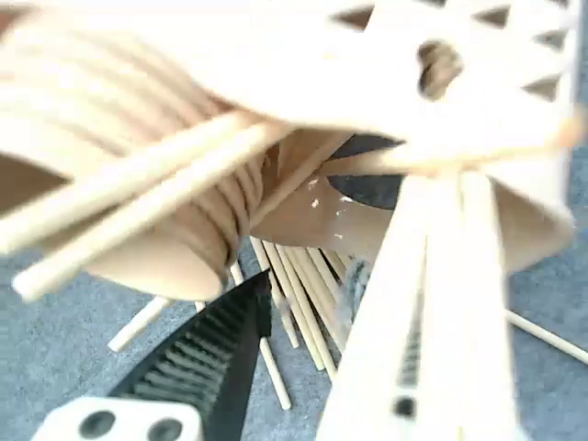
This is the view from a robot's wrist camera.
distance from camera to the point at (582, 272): 22.2 centimetres
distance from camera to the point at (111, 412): 7.3 centimetres
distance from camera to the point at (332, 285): 24.0 centimetres
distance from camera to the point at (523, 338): 23.2 centimetres
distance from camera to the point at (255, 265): 24.6 centimetres
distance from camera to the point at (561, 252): 22.2 centimetres
